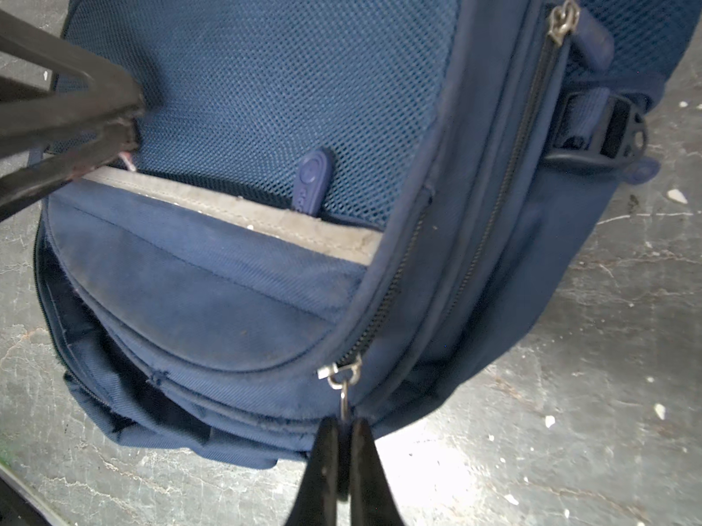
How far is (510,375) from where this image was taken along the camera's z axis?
175 mm

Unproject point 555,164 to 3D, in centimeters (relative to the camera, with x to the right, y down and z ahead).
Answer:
(7.1, -3.2, 10.4)

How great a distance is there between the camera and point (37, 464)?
28.4cm

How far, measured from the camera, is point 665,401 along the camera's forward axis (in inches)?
6.09

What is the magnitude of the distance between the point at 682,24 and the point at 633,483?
193mm

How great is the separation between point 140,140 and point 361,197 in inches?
4.28

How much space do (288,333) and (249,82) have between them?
86mm

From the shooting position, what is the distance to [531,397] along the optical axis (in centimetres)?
17.1

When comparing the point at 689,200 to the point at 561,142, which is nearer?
the point at 561,142

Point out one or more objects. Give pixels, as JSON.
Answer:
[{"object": "slider", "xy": [345, 371]}]

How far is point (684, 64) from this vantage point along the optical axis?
0.534ft

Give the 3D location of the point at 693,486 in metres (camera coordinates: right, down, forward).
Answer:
(0.170, 0.103, 0.149)

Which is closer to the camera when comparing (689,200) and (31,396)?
(689,200)

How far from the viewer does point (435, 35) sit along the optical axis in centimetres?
7.9

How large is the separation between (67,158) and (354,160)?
11.6cm

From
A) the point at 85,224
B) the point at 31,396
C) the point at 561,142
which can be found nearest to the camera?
the point at 561,142

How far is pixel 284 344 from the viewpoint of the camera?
92 mm

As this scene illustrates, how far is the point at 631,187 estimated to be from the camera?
0.543 ft
